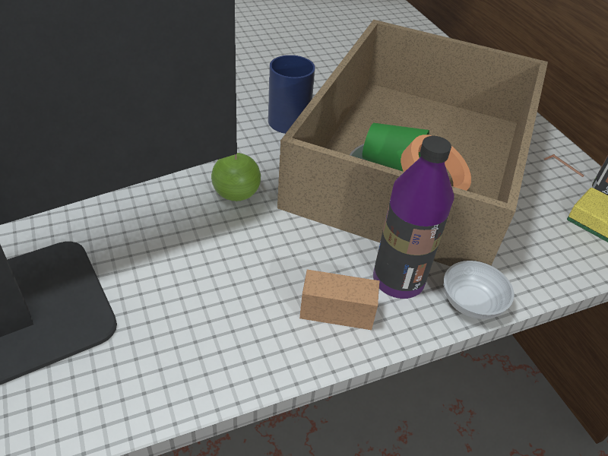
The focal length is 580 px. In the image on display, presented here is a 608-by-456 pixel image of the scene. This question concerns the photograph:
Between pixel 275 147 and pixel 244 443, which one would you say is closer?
pixel 275 147

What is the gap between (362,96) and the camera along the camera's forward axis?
1.049m

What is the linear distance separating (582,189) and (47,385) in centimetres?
79.9

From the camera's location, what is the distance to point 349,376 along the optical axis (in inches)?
25.23

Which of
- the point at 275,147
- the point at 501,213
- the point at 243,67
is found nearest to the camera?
the point at 501,213

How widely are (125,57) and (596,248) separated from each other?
0.666 meters

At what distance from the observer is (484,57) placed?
0.969 metres

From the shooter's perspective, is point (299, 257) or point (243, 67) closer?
point (299, 257)

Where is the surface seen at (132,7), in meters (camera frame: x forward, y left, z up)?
(0.507, 0.150, 0.193)

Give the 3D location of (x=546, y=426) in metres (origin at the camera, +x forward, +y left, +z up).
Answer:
(1.371, -0.576, -0.471)

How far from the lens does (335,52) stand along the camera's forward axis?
1.168 metres

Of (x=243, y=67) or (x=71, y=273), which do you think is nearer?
(x=71, y=273)

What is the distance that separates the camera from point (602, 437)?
1.325 m

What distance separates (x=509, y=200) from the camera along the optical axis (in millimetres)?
688

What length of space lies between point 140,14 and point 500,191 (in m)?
0.577

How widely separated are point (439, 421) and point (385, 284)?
780 millimetres

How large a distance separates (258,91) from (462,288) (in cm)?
52.8

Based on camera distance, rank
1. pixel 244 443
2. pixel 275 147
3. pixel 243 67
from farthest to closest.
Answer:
pixel 244 443
pixel 243 67
pixel 275 147

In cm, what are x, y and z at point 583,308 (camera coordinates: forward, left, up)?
(76.5, -36.9, -10.6)

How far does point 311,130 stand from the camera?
0.823 meters

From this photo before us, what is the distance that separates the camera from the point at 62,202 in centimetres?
59.7

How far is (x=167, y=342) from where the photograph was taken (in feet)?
2.151

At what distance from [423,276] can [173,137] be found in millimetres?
336
